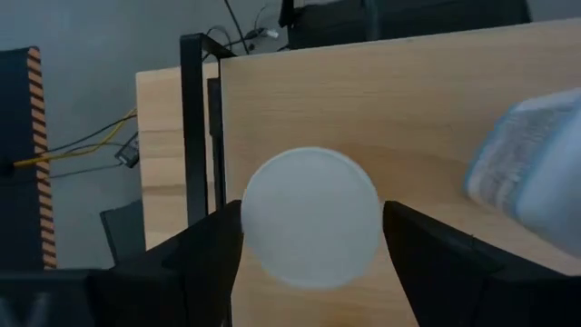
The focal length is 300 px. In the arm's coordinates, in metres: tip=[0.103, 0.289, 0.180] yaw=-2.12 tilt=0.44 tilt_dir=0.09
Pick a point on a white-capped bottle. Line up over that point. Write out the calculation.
White-capped bottle: pixel (310, 218)
Going straight down, the gripper lands at: (319, 217)
Offset right in the image ≈ -0.001 m
Offset up in the image ≈ 0.003 m
Image right, in the arm's axes = (cos(yaw), sin(yaw)) = (cos(-2.12), sin(-2.12)) = (-0.522, -0.853)
Image up, in the arm's axes = (-sin(yaw), cos(yaw)) = (0.853, -0.522)
Move = offset right × image right + offset up × image up = -0.001 × (-0.522, -0.853) + 0.003 × (0.853, -0.522) = (0.003, -0.001) m
Target = tip + move = (0.103, 0.289) + (0.003, -0.001) = (0.106, 0.288) m
Length of the move = √(0.003² + (-0.001)²) = 0.003 m
Lined up already (within 0.02 m)? 0.003 < 0.02, so yes
